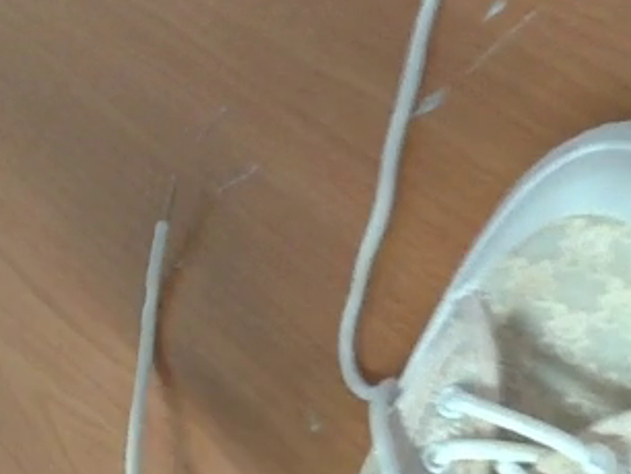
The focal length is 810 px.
distance the surface at (339,93) to the surface at (537,56) - 7.7 cm
the surface at (97,262) depth (from camera) - 36.2 cm
the surface at (448,1) camera depth - 29.9 cm
closer: the surface at (234,116) or the surface at (394,334) - the surface at (394,334)
the surface at (339,93) camera depth - 31.5 cm
measured distance the surface at (448,1) to the surface at (576,27) - 5.0 cm
lens-to-surface at (537,56) distance - 27.6 cm
the surface at (576,27) depth - 27.1 cm
